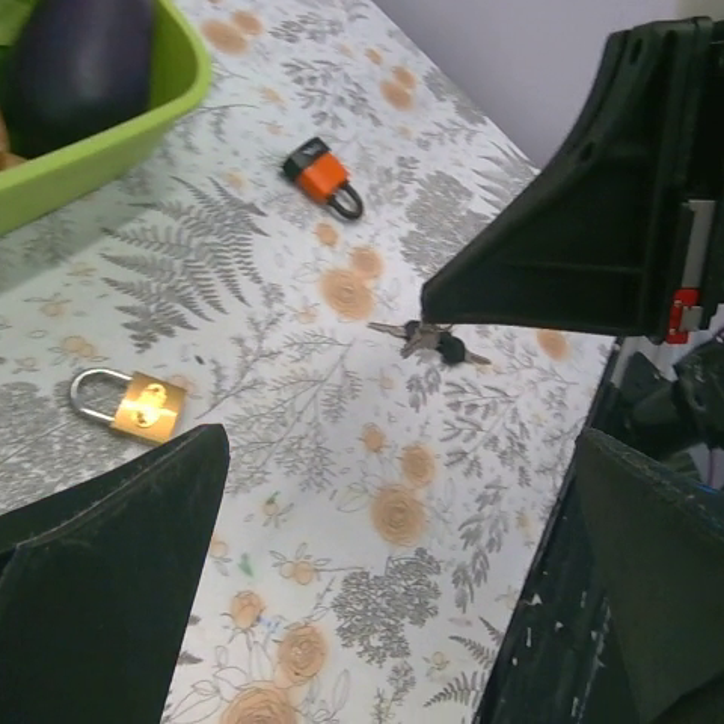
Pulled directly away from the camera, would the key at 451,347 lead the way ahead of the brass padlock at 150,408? yes
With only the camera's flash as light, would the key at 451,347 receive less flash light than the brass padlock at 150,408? yes
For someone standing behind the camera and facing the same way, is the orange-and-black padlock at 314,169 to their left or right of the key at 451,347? left
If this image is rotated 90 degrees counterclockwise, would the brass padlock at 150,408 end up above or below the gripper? below
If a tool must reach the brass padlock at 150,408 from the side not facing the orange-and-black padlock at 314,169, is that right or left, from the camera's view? left
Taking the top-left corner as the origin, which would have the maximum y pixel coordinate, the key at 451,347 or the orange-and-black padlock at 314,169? the key
